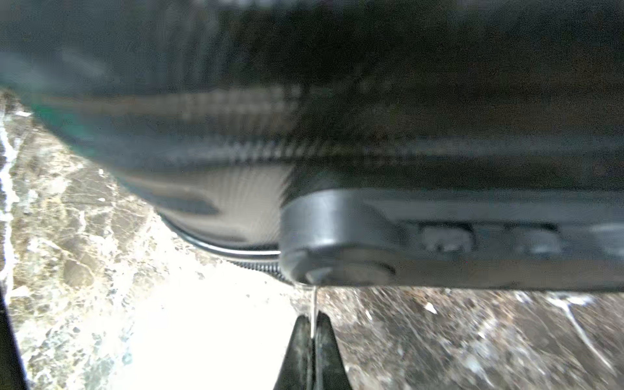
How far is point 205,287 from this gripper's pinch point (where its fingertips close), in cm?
13.3

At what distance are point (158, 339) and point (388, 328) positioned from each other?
0.600ft

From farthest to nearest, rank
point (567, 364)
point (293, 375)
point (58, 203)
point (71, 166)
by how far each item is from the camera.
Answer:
point (71, 166) → point (58, 203) → point (567, 364) → point (293, 375)

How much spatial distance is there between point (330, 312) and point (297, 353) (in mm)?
116

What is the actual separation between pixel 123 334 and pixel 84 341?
32mm

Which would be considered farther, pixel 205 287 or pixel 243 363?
pixel 205 287

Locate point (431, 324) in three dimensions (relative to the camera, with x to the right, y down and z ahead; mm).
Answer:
(97, 92, 172)

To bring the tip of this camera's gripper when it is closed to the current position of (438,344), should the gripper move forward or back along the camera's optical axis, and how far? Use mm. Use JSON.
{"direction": "forward", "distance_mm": 71}

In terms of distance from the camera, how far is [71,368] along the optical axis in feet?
0.553

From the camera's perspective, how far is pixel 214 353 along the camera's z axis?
6.63 inches

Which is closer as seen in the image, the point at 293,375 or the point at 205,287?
the point at 293,375

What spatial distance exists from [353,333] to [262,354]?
71 millimetres

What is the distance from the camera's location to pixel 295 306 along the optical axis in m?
0.181

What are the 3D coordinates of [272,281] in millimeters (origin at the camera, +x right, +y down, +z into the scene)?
(-31, 67, 190)

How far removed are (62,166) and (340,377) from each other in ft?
1.191

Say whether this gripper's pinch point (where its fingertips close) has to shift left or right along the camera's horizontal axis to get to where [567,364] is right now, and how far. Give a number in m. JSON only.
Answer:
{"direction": "right", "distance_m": 0.188}

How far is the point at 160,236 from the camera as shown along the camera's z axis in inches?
8.37

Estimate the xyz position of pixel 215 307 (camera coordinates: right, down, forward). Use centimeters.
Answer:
(-7.7, 8.4, 18.3)

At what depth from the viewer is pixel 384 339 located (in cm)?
16.9

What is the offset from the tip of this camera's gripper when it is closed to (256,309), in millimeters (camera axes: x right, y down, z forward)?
(-43, 34, 86)

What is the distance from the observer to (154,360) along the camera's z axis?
6.63 inches

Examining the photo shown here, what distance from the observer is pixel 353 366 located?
16.2 centimetres

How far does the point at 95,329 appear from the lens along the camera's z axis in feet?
0.590

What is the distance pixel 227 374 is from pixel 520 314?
0.232 meters

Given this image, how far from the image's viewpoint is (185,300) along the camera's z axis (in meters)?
0.186

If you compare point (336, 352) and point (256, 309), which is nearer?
point (336, 352)

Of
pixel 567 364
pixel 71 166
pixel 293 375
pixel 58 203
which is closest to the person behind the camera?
pixel 293 375
